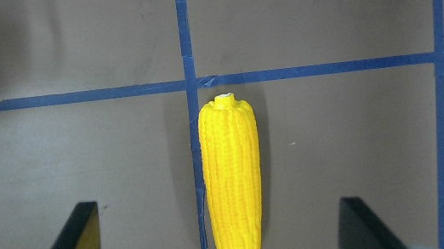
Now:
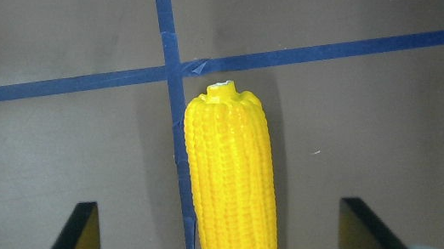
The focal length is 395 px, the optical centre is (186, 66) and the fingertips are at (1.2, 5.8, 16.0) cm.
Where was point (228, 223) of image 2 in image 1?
[227, 191]
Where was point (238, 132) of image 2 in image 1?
[235, 129]
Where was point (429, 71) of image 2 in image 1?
[375, 87]
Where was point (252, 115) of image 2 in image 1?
[245, 117]
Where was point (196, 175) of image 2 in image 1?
[206, 158]
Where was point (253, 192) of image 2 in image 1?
[244, 170]
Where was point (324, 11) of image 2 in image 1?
[300, 42]
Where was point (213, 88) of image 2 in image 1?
[218, 98]
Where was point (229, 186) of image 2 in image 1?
[228, 166]
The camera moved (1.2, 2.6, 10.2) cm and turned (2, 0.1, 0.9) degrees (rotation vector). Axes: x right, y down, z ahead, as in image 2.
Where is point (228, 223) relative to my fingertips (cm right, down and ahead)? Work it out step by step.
In image 1: (227, 191)
Lens distortion: small
With the camera's turn undone = (227, 191) rotated by (-2, -0.1, -0.9) degrees = (229, 206)
Disparity in y = 206 - 223 = -17 px
Pixels from centre = 206 - 66 = 140 px
Depth = (focal length × move down - pixels from centre × move ahead) / disparity = (395 × 2.6 - 140 × 10.2) / (-17) = (1027 - 1428) / (-17) = -401 / (-17) = 23.6 cm
Right of the camera = (x - centre x) × depth / focal length = (228 - 186) × 23.6 / 395 = 2.5 cm
Down from the camera = (y - centre y) × depth / focal length = (223 - 66) × 23.6 / 395 = 9.4 cm
From the fingertips = (right, down, depth) - fingertips = (2.5, 9.4, 23.6) - (1.2, 5.8, 16.0) = (1.3, 3.6, 7.6) cm
Would closing now pinch that exact spot? no
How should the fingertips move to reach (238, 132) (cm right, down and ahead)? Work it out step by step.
In image 1: (235, 129)
Lens distortion: small, but the parallax is too slight for a reliable depth
Estimated depth ≈ 22.1 cm
Right of the camera = (x - centre x) × depth / focal length = (238 - 186) × 22.1 / 395 = 2.9 cm
Down from the camera = (y - centre y) × depth / focal length = (132 - 66) × 22.1 / 395 = 3.7 cm
From the fingertips = (right, down, depth) - fingertips = (2.9, 3.7, 22.1) - (1.2, 5.8, 16.0) = (1.7, -2.1, 6.1) cm
Would closing now pinch that exact spot? no
